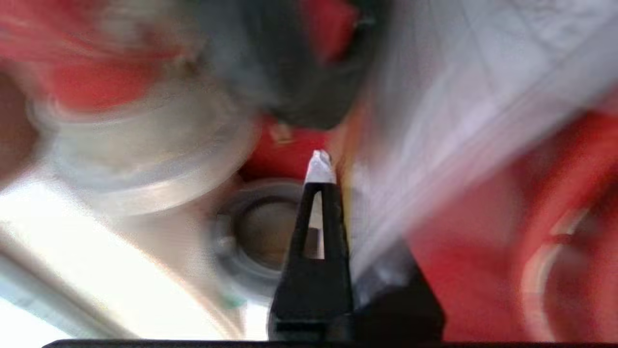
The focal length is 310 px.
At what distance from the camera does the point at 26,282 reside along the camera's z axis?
257 mm

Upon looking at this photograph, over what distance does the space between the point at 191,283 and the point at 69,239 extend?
107 mm

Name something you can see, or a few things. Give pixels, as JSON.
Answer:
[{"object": "inspection card", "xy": [434, 121]}, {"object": "round metal coupling", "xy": [260, 232]}]

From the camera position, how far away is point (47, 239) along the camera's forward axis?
230 millimetres

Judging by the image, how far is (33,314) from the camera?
0.271 m

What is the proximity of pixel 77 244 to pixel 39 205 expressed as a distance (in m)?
0.036

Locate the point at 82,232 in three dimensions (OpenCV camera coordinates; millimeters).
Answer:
(-156, 39, 213)

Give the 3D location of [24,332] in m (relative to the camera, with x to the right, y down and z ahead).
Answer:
(-0.249, 0.136, 0.272)

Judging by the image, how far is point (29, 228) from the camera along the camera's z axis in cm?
22.5

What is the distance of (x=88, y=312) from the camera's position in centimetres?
30.5

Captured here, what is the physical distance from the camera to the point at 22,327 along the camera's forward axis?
26.9cm

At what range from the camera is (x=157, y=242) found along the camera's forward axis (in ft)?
0.615

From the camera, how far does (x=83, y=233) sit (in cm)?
21.3

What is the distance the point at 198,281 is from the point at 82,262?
0.117 m
